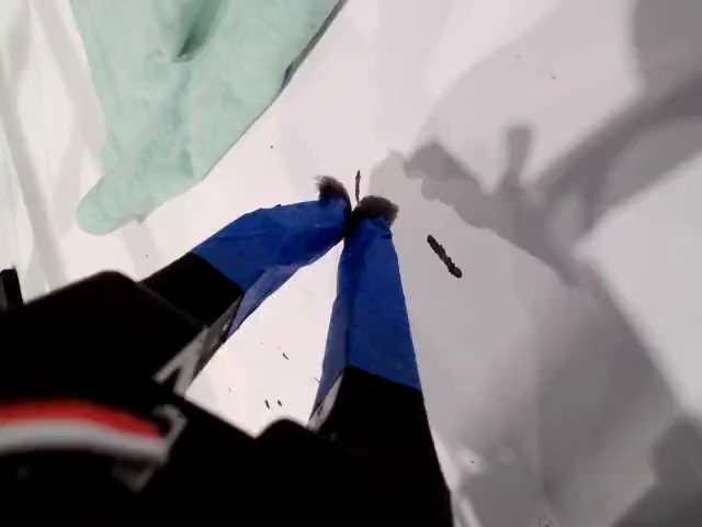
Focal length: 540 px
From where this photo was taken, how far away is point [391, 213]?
16 centimeters
